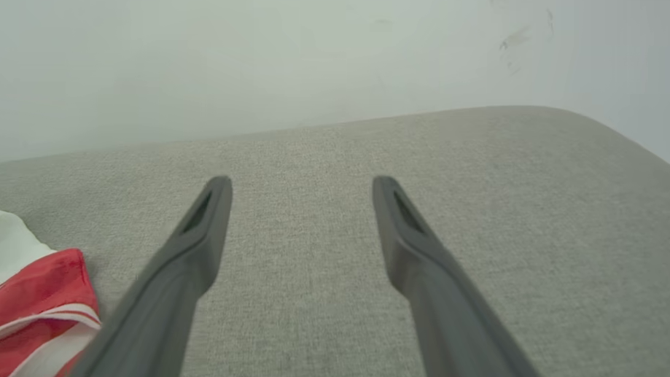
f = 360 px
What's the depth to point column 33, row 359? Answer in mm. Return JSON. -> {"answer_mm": 138}
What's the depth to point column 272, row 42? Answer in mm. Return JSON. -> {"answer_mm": 522}
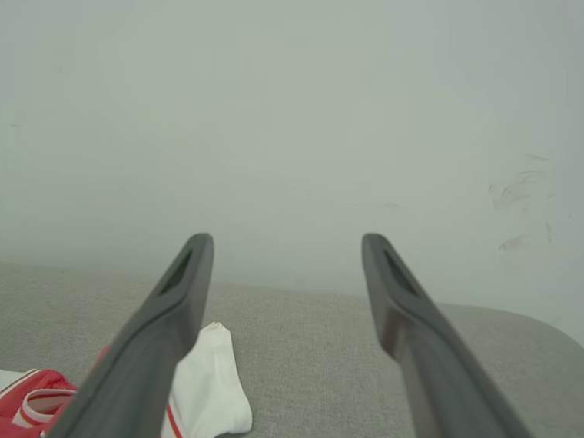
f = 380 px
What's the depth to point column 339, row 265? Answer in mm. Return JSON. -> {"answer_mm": 666}
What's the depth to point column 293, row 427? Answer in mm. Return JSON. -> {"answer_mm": 275}
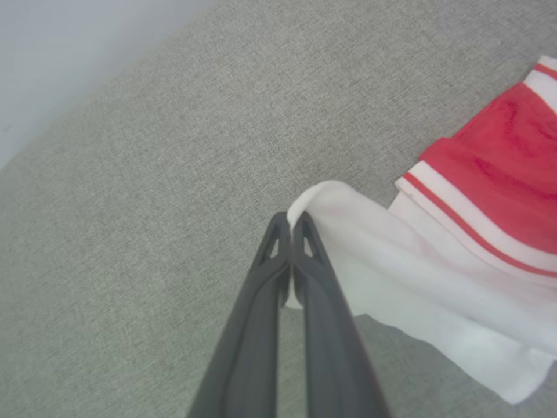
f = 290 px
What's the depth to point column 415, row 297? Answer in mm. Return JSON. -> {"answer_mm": 130}
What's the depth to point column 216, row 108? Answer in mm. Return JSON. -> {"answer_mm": 188}
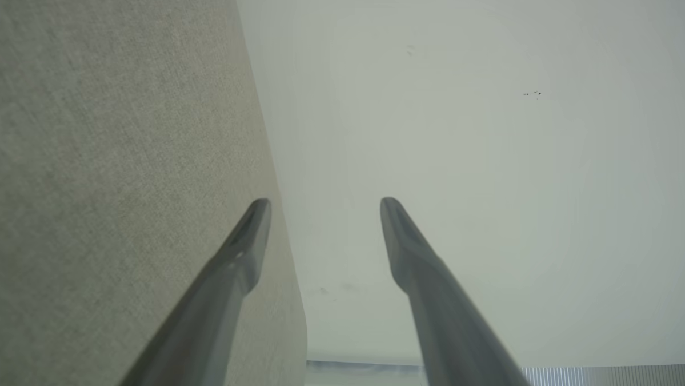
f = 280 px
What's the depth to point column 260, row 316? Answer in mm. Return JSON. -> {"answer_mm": 343}
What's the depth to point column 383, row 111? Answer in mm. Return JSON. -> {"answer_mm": 610}
